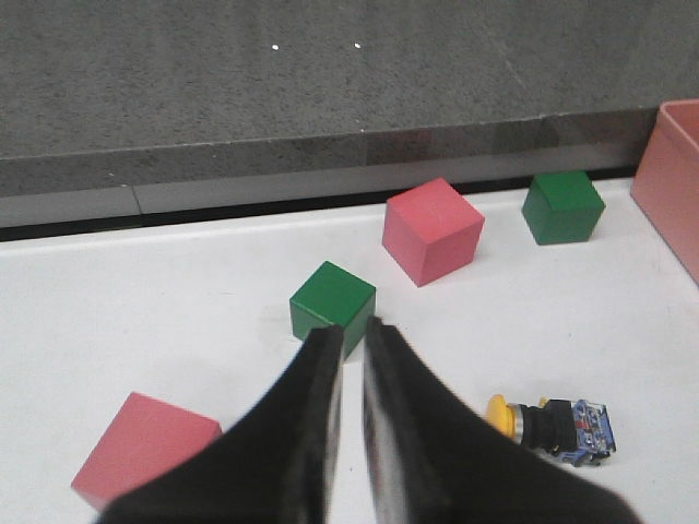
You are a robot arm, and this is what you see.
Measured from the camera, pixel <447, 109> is 477 millimeters away.
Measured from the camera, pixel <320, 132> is 451 millimeters away.
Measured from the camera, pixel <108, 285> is 459 millimeters away.
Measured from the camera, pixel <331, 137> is 452 millimeters away.
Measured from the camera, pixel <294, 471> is 62 millimeters away.
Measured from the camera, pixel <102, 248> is 486 millimeters away.
